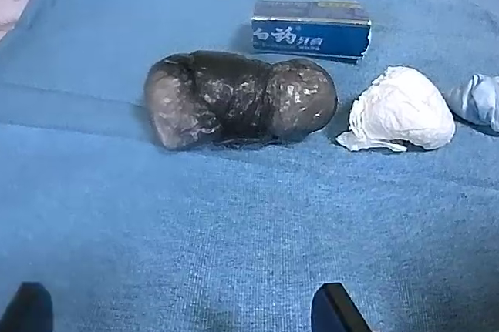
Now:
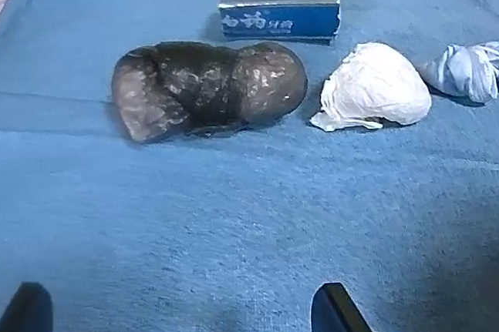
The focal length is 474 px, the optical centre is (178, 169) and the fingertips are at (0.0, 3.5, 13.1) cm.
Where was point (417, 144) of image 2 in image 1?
[439, 169]
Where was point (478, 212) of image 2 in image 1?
[495, 240]
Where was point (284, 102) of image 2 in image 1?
[315, 120]
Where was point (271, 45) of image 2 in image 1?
[305, 61]
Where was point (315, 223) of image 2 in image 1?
[340, 241]
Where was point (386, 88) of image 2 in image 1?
[413, 112]
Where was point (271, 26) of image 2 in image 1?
[301, 42]
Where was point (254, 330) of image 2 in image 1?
out of view
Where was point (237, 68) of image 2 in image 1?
[271, 82]
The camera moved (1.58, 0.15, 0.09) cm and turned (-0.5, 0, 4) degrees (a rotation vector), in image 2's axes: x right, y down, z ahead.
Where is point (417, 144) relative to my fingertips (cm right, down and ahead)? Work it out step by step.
Match in image 1: (439, 169)
Lens distortion: too large to triangulate
Depth ≈ 25.6 cm
Right of the camera ≈ 14.2 cm
Down from the camera ≈ -1.5 cm
Offset = (right, down, depth) - fingertips = (14.2, -1.5, 25.6) - (0.0, 3.5, 13.1) = (14.2, -5.0, 12.5) cm
If I closed now, would that point be between the fingertips? no
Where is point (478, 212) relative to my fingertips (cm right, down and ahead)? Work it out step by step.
Match in image 1: (495, 240)
Lens distortion: too large to triangulate
Depth ≈ 21.1 cm
Right of the camera ≈ 15.7 cm
Down from the camera ≈ 2.2 cm
Offset = (right, down, depth) - fingertips = (15.7, 2.2, 21.1) - (0.0, 3.5, 13.1) = (15.7, -1.3, 8.0) cm
If I closed now, would that point be between the fingertips? no
